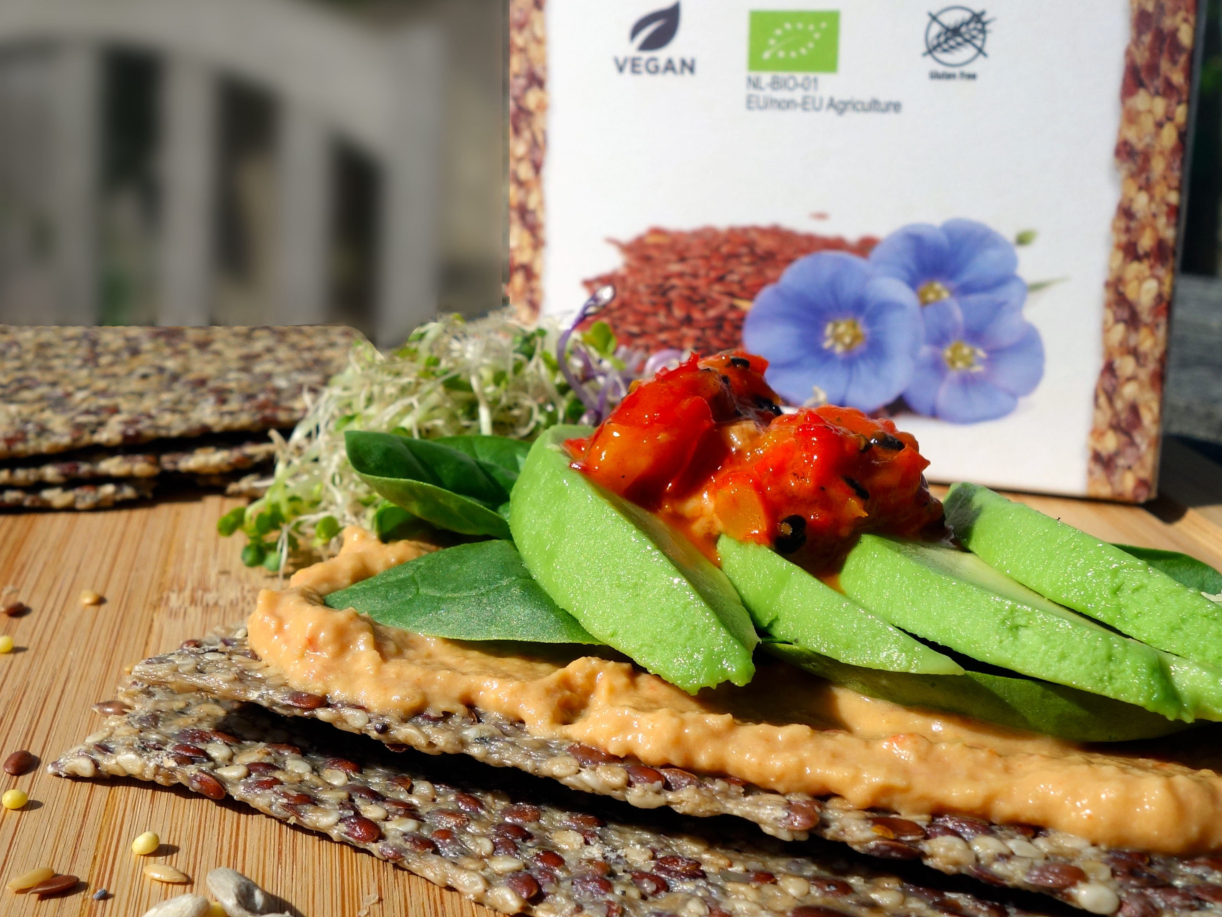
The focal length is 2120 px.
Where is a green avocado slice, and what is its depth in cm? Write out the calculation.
Pixel: (992, 701)
Endpoints: (769, 649), (1179, 732)
Apparent span = √((1179 - 769)² + (732 - 649)²) = 418 px
Real span ≈ 4.9 cm
Distance = focal length · real span / apparent span = 2120 · 4.9 / 418 = 24.9 cm
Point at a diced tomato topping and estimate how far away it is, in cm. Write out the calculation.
Pixel: (757, 464)
Endpoints: (574, 440), (940, 508)
Apparent span = √((940 - 574)² + (508 - 440)²) = 372 px
Real span ≈ 4.7 cm
Distance = focal length · real span / apparent span = 2120 · 4.7 / 372 = 26.8 cm
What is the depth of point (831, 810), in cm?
24.3
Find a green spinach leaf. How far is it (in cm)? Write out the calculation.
Pixel: (465, 597)
Endpoints: (328, 593), (598, 641)
Apparent span = √((598 - 328)² + (641 - 593)²) = 274 px
Real span ≈ 3.5 cm
Distance = focal length · real span / apparent span = 2120 · 3.5 / 274 = 27.1 cm
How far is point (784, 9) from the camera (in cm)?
37.1
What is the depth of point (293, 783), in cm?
26.2
